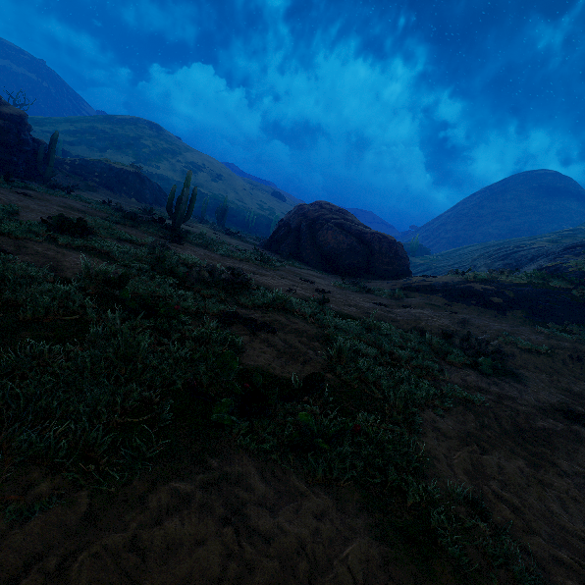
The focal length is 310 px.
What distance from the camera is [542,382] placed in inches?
283

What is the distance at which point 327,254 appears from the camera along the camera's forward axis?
65.4 feet

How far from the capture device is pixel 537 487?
306 centimetres

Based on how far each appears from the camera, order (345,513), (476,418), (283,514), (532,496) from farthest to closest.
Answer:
(476,418)
(532,496)
(345,513)
(283,514)

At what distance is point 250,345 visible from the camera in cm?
431

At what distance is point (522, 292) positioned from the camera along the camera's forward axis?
1427 centimetres

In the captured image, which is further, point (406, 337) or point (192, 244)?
point (192, 244)

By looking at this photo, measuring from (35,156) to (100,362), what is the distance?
89.8 ft

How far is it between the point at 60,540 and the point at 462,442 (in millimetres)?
3624

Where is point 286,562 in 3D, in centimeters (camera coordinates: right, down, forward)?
(-4, 139, 164)

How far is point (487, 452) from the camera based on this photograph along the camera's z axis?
3.49 metres

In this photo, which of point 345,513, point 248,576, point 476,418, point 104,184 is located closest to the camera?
point 248,576

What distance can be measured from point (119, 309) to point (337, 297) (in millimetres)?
7408

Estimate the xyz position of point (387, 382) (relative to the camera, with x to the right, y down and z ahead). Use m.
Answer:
(1.25, 1.19, 4.23)

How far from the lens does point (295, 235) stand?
72.2ft

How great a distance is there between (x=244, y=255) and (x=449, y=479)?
37.8ft

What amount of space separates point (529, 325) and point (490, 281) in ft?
12.0

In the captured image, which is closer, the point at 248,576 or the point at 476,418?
the point at 248,576

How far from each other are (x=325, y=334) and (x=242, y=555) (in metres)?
4.58

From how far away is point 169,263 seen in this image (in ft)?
24.8

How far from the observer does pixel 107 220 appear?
39.6 feet

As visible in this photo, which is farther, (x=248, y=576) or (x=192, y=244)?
(x=192, y=244)

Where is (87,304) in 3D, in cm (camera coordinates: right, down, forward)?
(-253, 15, 383)
